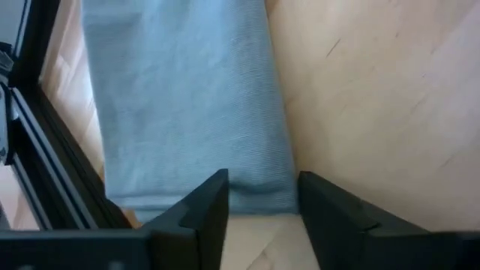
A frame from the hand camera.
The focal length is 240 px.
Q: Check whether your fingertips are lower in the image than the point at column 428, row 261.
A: no
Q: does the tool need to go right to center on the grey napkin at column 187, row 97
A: no
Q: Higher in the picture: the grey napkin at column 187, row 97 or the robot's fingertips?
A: the grey napkin at column 187, row 97
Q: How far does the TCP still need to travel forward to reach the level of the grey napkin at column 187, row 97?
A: 34 millimetres
